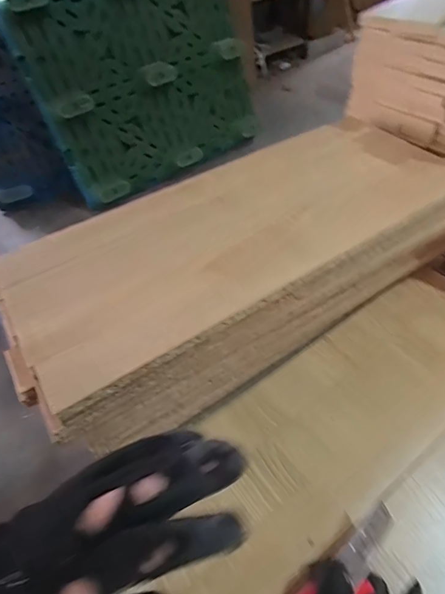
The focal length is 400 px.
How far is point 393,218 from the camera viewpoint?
0.38 m

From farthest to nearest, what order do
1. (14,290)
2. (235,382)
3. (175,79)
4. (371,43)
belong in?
(175,79), (371,43), (235,382), (14,290)

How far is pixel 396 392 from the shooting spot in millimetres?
389

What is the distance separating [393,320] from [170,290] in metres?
0.26

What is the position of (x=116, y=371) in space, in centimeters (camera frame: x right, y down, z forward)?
(-7.6, 5.4, 28.8)

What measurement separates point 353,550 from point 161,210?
0.34 metres

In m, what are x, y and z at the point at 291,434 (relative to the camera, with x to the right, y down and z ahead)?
(0.065, 0.129, 0.369)

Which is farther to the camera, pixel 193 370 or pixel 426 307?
pixel 426 307

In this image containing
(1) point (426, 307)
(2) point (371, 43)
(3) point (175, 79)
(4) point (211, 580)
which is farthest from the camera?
(3) point (175, 79)

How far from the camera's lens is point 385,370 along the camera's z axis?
1.331ft

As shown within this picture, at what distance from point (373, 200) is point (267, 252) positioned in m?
0.13

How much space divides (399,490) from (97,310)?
0.976 feet

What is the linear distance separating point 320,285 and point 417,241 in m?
0.13

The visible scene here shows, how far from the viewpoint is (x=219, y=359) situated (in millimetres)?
354

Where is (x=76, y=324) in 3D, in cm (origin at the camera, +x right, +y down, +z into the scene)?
(-11.7, 2.2, 32.4)

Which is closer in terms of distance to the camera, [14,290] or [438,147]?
[14,290]

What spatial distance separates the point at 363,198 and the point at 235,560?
34.8cm

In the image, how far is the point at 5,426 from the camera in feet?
4.47

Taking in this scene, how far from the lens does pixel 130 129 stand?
1.94m

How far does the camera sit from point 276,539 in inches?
12.30

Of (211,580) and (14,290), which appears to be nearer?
(211,580)

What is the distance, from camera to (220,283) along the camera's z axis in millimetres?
343

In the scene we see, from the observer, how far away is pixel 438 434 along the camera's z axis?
35.7cm
